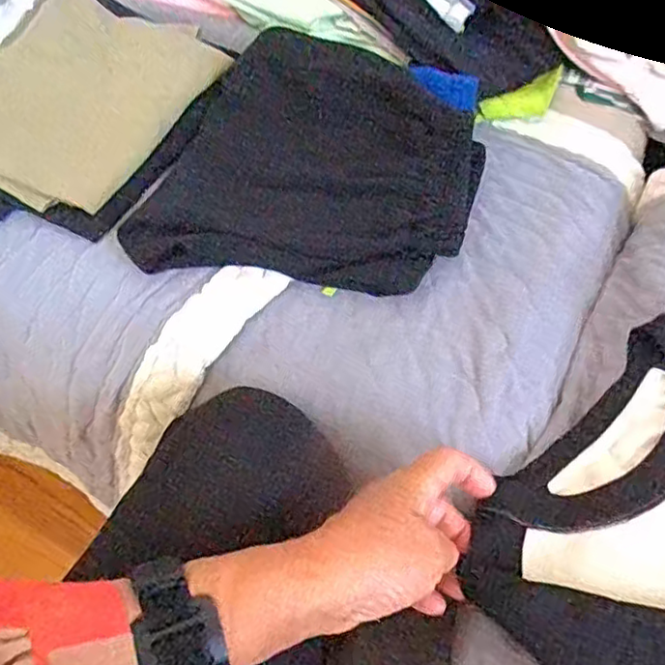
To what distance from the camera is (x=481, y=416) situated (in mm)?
420

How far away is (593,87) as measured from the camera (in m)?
0.616

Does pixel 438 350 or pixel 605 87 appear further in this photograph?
pixel 605 87

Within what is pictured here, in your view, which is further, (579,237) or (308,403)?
(579,237)

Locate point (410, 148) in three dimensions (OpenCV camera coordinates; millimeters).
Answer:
(59, -141, 492)

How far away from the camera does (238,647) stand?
0.275m

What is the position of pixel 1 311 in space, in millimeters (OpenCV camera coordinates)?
(-254, -16, 494)

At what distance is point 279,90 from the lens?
1.690 ft

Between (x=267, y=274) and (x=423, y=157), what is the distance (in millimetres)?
151

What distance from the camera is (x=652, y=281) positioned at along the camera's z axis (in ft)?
1.550

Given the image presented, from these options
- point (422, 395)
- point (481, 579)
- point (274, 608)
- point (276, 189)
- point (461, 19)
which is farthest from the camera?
point (461, 19)

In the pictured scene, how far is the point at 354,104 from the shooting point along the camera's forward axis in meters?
0.503

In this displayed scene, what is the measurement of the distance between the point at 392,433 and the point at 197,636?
188 millimetres

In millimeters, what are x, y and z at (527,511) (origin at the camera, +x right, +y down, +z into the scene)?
(115, 106, 380)

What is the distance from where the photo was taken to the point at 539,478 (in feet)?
1.286

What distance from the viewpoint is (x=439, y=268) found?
0.481 meters

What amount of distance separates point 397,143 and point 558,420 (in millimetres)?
236

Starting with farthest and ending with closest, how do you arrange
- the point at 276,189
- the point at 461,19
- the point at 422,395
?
the point at 461,19
the point at 276,189
the point at 422,395

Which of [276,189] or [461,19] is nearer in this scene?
[276,189]

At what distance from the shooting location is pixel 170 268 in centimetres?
47.0

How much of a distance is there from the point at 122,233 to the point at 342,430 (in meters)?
0.228

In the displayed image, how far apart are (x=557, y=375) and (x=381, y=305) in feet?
0.431

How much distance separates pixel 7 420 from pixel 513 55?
1.949 ft
